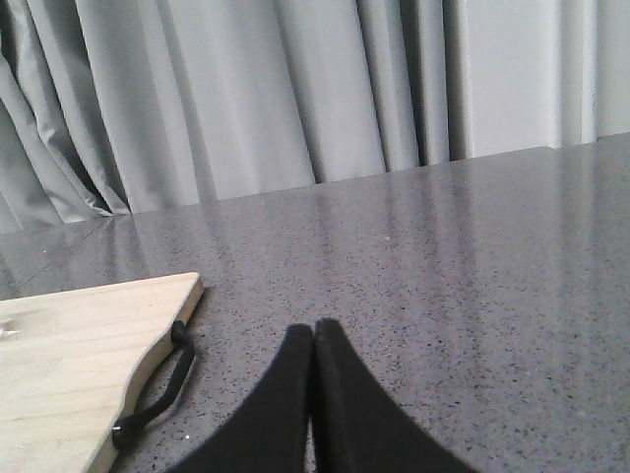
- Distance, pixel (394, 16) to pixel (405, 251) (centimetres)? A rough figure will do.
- Just about 39 cm.
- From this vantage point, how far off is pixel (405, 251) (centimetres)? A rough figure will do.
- I'd say 44 cm.
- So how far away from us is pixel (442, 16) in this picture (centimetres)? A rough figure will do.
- It's 68 cm away.
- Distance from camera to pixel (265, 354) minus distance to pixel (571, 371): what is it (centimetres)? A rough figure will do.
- Pixel (265, 354) sits 6 cm further back.
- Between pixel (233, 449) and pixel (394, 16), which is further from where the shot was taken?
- Pixel (394, 16) is farther.
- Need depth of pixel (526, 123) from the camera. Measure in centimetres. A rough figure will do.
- About 72 cm from the camera.
